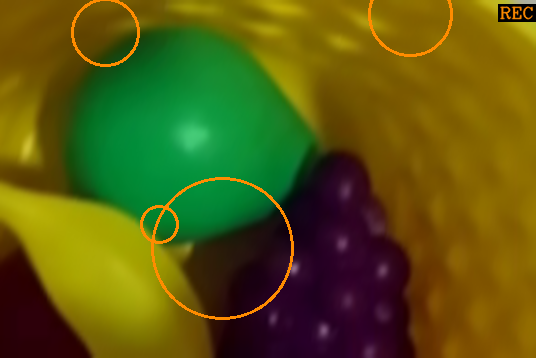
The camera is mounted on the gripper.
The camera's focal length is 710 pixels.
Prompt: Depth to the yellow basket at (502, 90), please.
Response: Around 0.17 m.

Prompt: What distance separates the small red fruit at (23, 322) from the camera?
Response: Around 0.22 m.

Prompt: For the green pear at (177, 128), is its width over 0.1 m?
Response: No.

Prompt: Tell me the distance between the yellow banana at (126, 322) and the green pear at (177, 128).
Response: Around 0.06 m.

